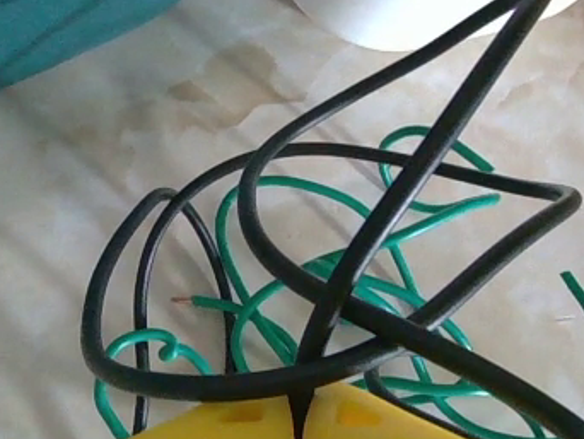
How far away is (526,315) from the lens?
0.228 metres

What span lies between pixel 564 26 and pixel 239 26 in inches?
5.71

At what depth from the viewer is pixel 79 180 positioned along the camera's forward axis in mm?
195

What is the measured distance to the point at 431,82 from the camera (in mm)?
248

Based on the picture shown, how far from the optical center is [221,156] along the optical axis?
0.212 meters

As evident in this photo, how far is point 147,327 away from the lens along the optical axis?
184 millimetres

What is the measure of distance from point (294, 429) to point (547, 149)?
207 mm

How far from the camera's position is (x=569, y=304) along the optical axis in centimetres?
23.5

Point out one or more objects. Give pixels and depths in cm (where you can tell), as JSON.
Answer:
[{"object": "thin glossy black cable", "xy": [470, 94]}, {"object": "deep teal plastic tray", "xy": [14, 48], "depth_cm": 16.7}]

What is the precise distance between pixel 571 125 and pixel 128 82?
0.171m

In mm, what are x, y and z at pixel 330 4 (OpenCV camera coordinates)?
(13, -72, 221)

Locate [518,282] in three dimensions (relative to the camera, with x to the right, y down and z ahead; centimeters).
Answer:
(7.7, 2.1, 23.1)

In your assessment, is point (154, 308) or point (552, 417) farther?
point (154, 308)

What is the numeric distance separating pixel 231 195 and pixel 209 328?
0.040 m

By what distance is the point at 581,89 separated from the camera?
0.272m

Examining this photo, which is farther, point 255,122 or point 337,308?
point 255,122

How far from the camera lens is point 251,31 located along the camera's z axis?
0.231 meters

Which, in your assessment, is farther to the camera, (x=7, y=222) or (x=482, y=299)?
(x=482, y=299)
